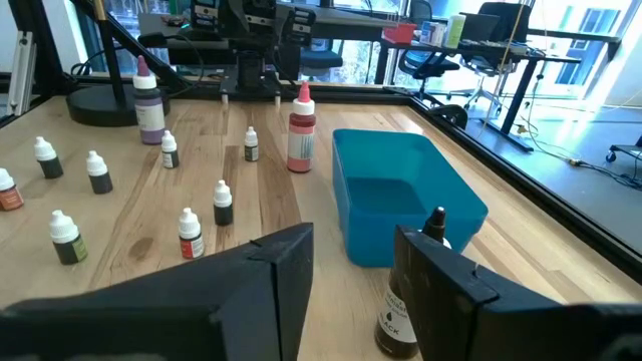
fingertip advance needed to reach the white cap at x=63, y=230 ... 13.2 cm
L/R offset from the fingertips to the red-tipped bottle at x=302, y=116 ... 4.2 cm to the left
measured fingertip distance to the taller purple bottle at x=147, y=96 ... 44.0 cm
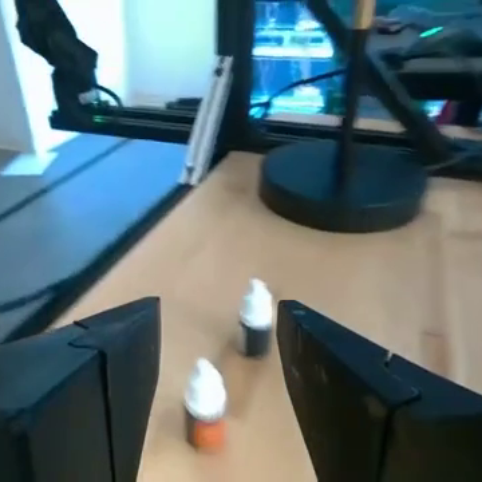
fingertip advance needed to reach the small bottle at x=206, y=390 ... 6.2 cm
